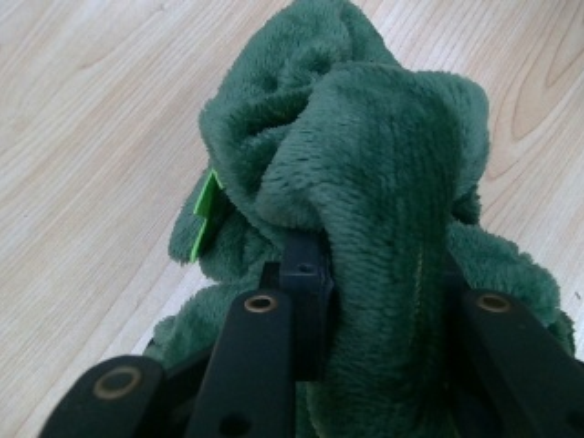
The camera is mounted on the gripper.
Depth reading at the green plush cloth seen at (365, 183) (inches)? Round it. Just the number.
3
Which is closer to the camera if you compare the spot at pixel (247, 322) and the spot at pixel (506, 22)?
spot at pixel (247, 322)
Is the spot at pixel (382, 274) farther from the camera than the spot at pixel (108, 243), or is it the other way around?
spot at pixel (108, 243)
Give me the range from the camera to the spot at pixel (192, 179). I need it in inches. Round it. Just the number.
8
Find the distance between the spot at pixel (506, 22) and the spot at pixel (382, 274). I need it in inches. Round it. Just the number.
9
Does the spot at pixel (391, 298) lie farther from the camera than the spot at pixel (39, 365)? (Y/N)
N
Using depth, how far is the spot at pixel (247, 322) from the spot at pixel (108, 243) (inches)? Round it. Just the number.
7
